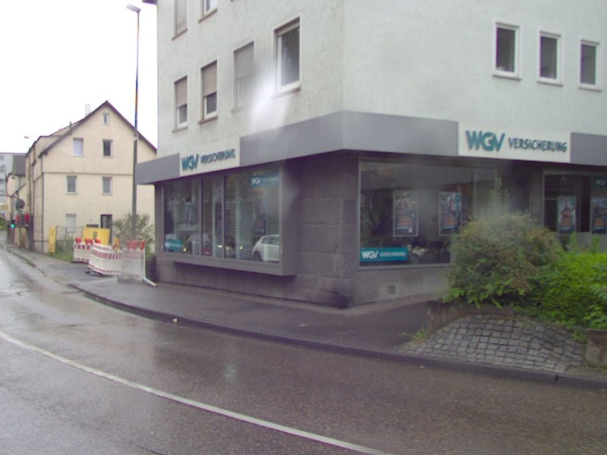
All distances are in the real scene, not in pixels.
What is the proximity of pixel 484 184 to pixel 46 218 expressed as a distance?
37.2 m

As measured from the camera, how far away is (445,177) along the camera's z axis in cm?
1796

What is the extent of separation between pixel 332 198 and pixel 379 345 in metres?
4.05

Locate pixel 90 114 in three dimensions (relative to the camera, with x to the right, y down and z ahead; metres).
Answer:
(-17.96, -9.34, 51.12)

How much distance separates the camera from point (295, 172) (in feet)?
44.1

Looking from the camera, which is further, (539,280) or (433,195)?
(433,195)

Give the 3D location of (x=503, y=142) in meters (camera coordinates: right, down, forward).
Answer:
(3.85, -1.62, 13.39)

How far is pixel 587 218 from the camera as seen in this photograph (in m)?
18.8

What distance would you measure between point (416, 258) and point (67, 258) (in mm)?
27979

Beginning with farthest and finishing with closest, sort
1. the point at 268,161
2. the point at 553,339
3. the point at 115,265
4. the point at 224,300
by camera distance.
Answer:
the point at 115,265, the point at 224,300, the point at 268,161, the point at 553,339

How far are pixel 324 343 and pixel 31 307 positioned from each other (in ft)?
26.2

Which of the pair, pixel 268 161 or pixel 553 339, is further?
pixel 268 161

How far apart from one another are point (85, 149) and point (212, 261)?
1366 inches

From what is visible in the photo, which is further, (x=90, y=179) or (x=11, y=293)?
(x=90, y=179)

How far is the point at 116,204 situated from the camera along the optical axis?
4802 cm

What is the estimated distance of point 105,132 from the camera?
47591mm

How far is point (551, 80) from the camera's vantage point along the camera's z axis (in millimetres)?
15840

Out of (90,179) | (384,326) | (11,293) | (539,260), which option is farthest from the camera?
(90,179)

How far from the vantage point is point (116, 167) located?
47964mm

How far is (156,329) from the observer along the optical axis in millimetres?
11079

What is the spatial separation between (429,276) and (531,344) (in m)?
5.16

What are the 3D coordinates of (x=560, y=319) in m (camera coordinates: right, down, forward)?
(3.14, 1.13, 8.59)

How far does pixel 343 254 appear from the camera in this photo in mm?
12293
